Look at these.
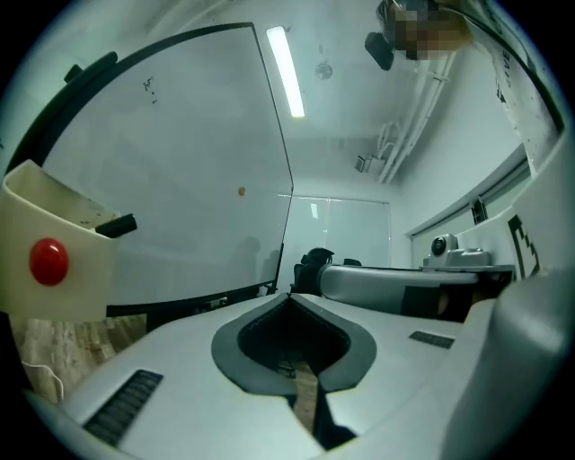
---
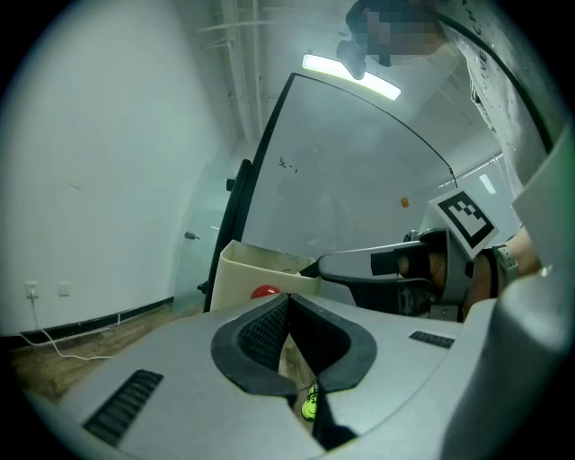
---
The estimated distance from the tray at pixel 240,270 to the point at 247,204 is 0.155m.
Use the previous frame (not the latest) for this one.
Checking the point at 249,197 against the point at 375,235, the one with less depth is the point at 249,197.
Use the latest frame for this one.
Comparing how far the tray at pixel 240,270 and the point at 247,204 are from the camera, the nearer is the tray at pixel 240,270.
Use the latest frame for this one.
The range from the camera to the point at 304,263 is 0.195m.
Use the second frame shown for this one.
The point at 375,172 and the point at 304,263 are 0.346m apart.
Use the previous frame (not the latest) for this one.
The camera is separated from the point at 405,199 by 2.107m.
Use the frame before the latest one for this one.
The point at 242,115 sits 0.360m from the camera.
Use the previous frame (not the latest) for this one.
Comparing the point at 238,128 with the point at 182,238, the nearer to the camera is the point at 182,238.
